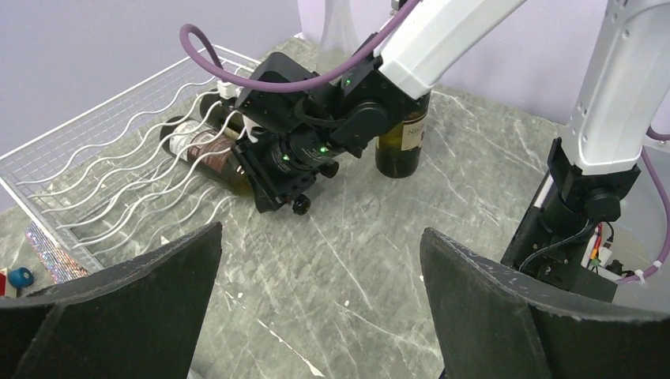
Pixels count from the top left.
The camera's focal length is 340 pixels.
Q1. How much farther forward along the tool axis is the bottle @ [398, 144] than the fingertips?
A: 29.7 cm
B: 58.5 cm
C: 7.7 cm
D: 15.1 cm
A1. A

Q2. How far must the arm move sideways so the gripper is aligned with the bottle @ [398, 144]?
A: left 9.9 cm
B: right 9.9 cm
A2. B

